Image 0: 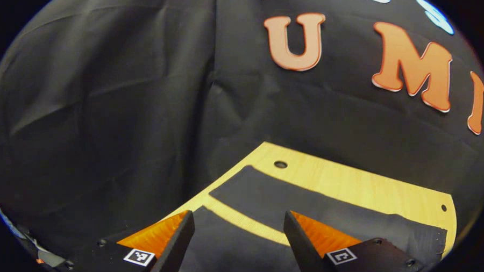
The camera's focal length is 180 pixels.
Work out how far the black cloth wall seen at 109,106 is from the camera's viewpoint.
0.519 metres
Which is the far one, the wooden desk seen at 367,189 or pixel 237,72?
pixel 237,72
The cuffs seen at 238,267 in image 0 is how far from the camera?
0.255 metres
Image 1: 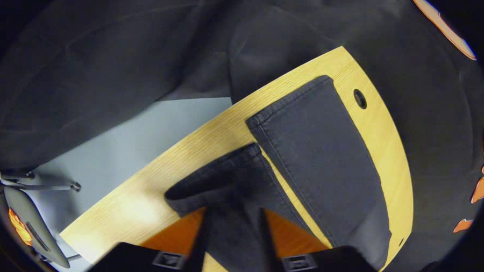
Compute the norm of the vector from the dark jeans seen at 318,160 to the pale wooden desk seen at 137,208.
0.271 metres
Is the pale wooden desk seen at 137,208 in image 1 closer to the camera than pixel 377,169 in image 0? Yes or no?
yes
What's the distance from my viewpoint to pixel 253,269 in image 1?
0.172 metres
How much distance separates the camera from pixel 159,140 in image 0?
0.751 metres
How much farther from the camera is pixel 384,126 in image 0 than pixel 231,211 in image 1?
0.299 metres
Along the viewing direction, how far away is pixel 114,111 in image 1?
0.697 metres
